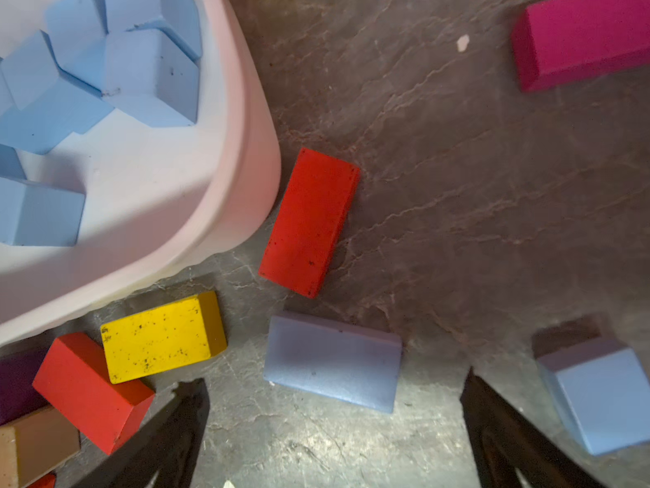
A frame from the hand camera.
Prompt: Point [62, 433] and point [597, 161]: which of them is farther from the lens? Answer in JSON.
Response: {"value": "point [62, 433]"}

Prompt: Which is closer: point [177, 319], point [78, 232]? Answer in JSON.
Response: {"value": "point [177, 319]"}

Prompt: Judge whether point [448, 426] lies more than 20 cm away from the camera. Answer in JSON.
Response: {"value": false}

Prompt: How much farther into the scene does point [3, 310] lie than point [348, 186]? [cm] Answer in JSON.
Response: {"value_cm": 5.2}

